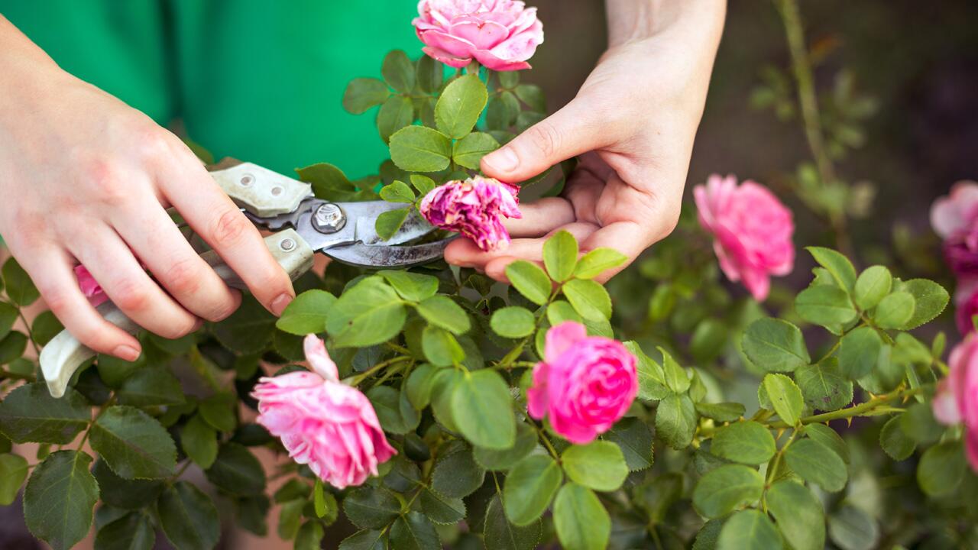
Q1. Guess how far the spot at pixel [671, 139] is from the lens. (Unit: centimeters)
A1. roughly 51.8 cm

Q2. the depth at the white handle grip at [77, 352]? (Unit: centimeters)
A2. roughly 44.4 cm

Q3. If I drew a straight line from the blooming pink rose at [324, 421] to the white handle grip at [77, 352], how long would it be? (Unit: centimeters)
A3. roughly 12.9 cm

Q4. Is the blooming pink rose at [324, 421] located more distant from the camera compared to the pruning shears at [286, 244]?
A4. no

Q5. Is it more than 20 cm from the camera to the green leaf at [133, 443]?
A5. yes

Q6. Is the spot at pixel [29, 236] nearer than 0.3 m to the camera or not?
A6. no

